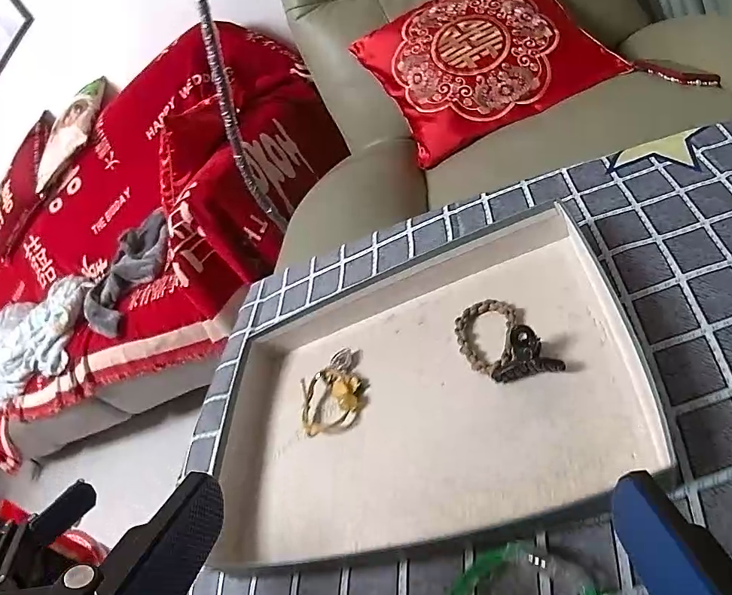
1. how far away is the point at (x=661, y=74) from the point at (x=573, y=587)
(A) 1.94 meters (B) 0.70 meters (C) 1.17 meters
(B)
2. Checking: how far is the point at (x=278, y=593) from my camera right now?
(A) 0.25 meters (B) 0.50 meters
(A)
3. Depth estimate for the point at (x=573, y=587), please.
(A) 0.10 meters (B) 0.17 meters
(B)
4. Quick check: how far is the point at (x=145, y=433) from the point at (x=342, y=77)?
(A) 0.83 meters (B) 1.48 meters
(B)
